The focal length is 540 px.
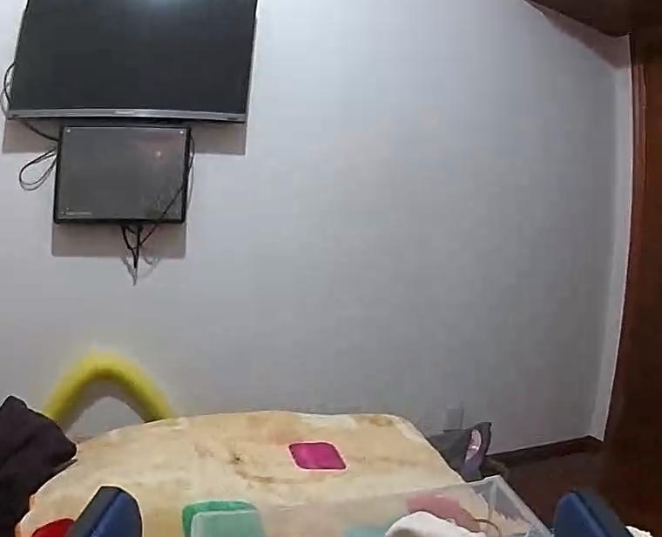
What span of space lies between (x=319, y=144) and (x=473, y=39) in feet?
2.58

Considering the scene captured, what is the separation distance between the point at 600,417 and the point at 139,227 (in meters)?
2.15

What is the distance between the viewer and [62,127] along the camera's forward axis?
1.37 meters

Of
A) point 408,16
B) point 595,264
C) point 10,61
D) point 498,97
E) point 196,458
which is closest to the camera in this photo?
point 196,458

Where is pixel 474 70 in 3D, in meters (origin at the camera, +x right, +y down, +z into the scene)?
(0.536, -0.772, 1.913)

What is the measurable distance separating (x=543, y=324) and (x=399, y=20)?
1344 millimetres

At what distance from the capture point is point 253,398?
1.70m

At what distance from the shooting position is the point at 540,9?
2019mm

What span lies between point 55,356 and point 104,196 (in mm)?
504

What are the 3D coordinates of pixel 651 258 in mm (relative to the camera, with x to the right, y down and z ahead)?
(1387, -88, 2043)

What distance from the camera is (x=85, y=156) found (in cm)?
139.4

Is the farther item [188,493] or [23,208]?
[23,208]

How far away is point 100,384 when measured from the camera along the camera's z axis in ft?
4.94

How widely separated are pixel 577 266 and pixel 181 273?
1.64 metres

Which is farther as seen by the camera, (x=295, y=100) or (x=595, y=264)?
(x=595, y=264)

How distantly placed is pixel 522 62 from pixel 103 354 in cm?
190.1

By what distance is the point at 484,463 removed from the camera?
1792mm

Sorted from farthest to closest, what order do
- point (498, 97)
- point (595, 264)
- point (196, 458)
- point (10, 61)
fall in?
point (595, 264), point (498, 97), point (10, 61), point (196, 458)

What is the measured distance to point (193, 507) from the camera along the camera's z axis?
62.5 cm

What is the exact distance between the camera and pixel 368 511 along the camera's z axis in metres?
0.40

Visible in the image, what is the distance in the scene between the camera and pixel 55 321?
4.776 feet

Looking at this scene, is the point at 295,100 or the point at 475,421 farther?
the point at 475,421

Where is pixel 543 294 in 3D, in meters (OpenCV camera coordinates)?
(0.885, 0.092, 2.112)
